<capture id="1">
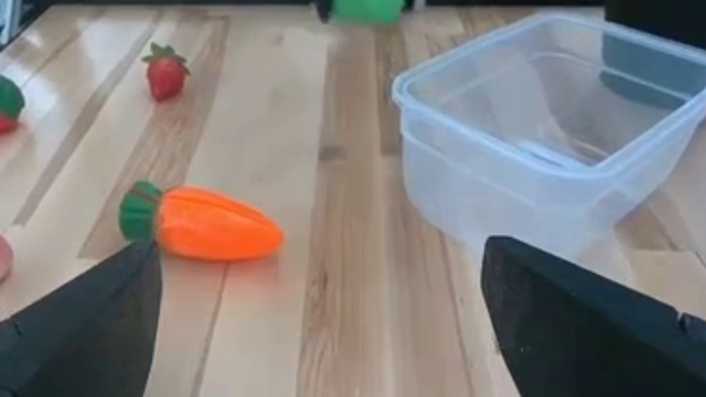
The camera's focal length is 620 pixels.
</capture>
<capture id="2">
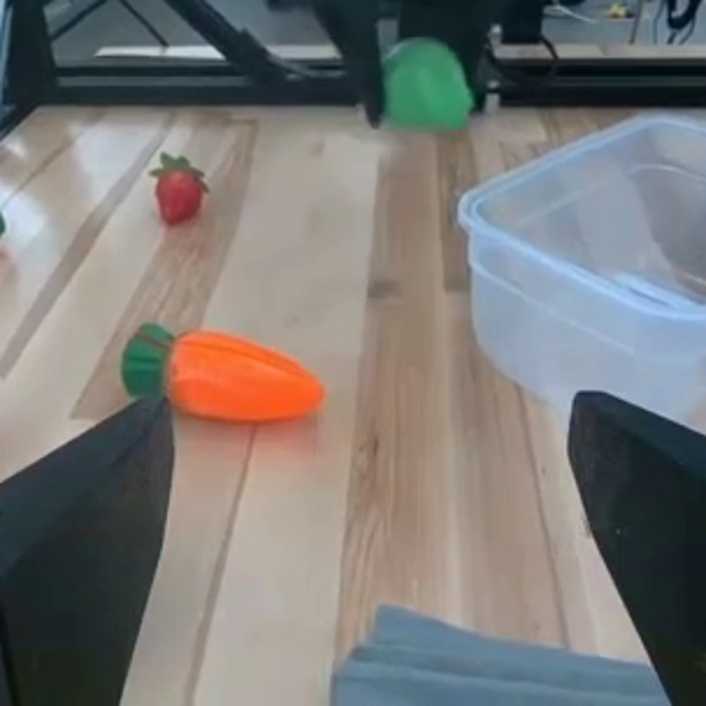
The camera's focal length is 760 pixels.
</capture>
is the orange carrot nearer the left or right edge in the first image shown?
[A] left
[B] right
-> [A]
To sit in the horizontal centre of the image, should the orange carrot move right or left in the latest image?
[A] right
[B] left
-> [A]
